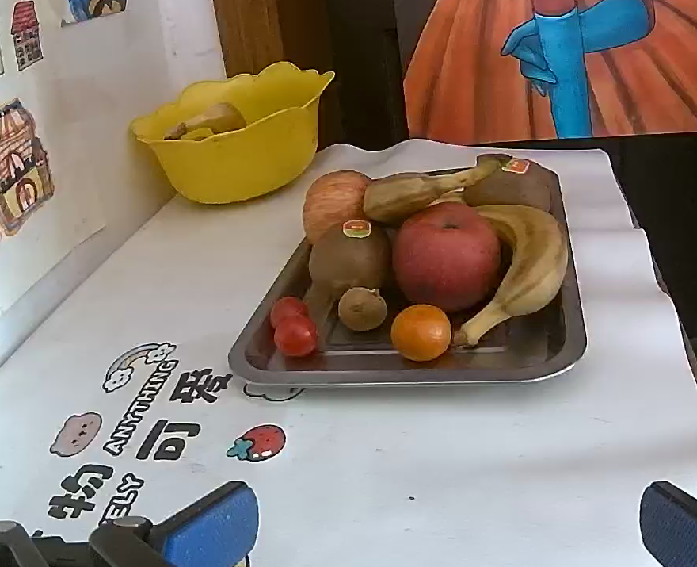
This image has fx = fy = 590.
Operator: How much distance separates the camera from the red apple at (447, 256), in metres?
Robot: approx. 0.349 metres
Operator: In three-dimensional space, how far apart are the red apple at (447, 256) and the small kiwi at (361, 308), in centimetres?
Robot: approx. 6.0 centimetres
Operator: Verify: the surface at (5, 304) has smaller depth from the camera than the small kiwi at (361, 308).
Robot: no
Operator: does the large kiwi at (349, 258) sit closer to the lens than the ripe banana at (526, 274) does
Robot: no
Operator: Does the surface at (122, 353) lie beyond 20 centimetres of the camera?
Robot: yes
